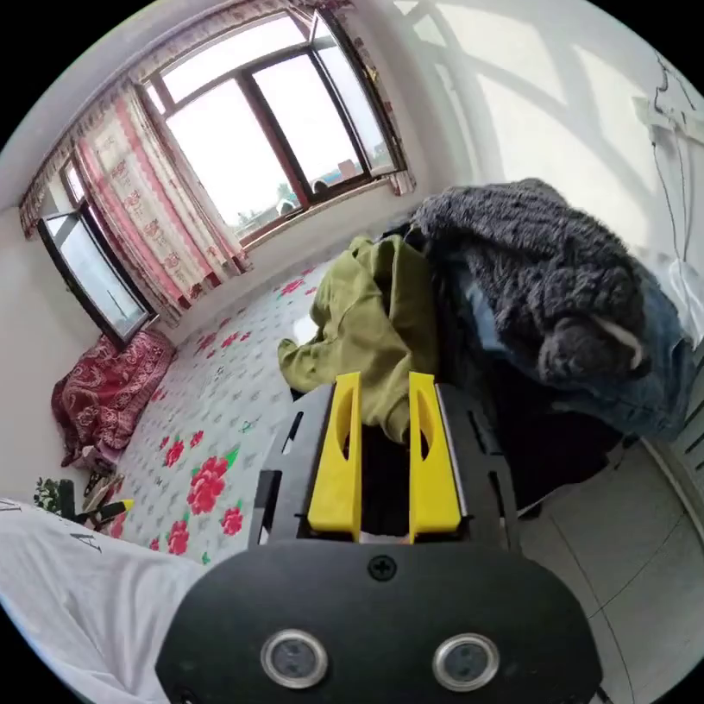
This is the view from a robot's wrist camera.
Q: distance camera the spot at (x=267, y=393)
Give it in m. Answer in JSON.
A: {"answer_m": 0.958}
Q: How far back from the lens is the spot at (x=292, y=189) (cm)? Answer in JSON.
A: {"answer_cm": 189.5}
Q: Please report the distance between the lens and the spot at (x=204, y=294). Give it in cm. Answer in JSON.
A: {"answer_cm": 198.8}
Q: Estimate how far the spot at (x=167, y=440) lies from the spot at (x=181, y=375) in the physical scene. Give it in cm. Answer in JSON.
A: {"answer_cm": 69.4}
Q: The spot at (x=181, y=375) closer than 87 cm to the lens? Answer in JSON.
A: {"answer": false}
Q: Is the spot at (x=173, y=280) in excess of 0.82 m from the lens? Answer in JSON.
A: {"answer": true}
